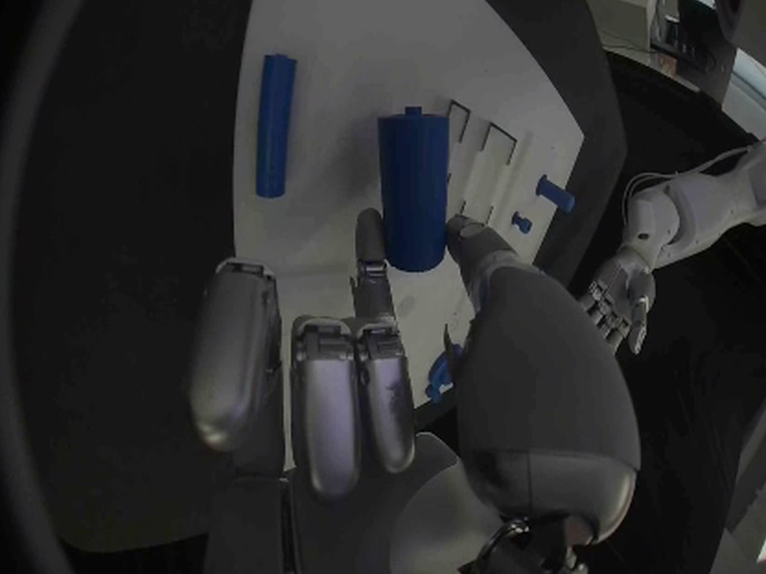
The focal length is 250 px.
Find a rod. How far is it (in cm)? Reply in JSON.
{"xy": [275, 127], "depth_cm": 8.6}
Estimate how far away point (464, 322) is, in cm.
30.8
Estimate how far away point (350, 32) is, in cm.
9.3
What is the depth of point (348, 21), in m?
0.090
